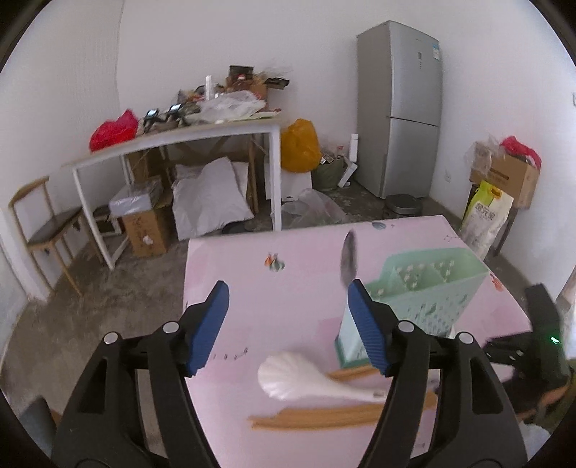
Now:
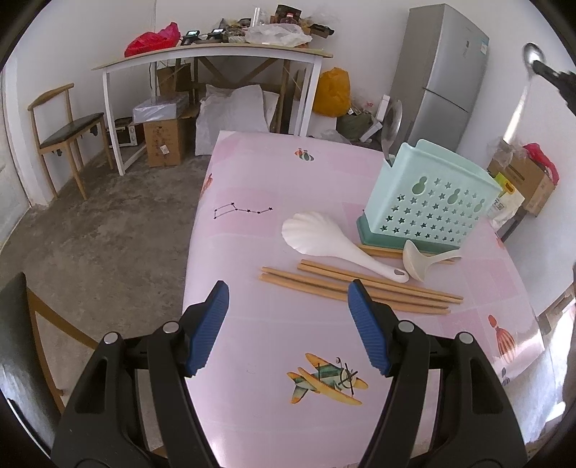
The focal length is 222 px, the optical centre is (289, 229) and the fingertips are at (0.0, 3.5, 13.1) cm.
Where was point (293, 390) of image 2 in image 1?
out of view
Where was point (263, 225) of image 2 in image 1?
[242, 372]
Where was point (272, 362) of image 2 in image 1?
out of view
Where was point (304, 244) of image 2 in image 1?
[281, 391]
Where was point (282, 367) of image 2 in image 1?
out of view
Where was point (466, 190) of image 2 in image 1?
[446, 298]
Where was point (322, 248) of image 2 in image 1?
[299, 391]
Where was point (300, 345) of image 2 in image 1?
out of view
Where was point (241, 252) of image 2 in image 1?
[226, 403]
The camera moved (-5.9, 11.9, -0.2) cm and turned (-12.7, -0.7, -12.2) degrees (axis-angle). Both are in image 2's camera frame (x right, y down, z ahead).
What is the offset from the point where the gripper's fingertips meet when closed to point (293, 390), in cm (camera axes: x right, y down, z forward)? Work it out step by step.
Same point in image 1: out of view, so can't triangulate
Depth by eye: about 14.7 cm
Right of the camera: about 0.3 cm
Down from the camera: about 13.3 cm
Offset = (right, down, depth) - fingertips = (0.3, 13.3, 14.7) - (0.0, 3.5, 13.1) = (0.3, 9.8, 1.6) cm
Would the fingertips close on that exact spot? no
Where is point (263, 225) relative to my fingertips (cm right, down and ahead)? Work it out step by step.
Same point in image 1: (242, 372)
Lens distortion: too large to triangulate
Depth by eye: about 28.1 cm
Right of the camera = (x - centre x) * depth / focal length = (263 - 289) * 28.1 / 222 = -3.3 cm
Down from the camera = (y - centre y) * depth / focal length = (225 - 229) * 28.1 / 222 = -0.5 cm
Offset = (right, down, depth) - fingertips = (-3.3, -0.5, 28.1) - (0.0, 3.5, 13.1) = (-3.3, -4.0, 15.0) cm
Would the fingertips close on that exact spot? no
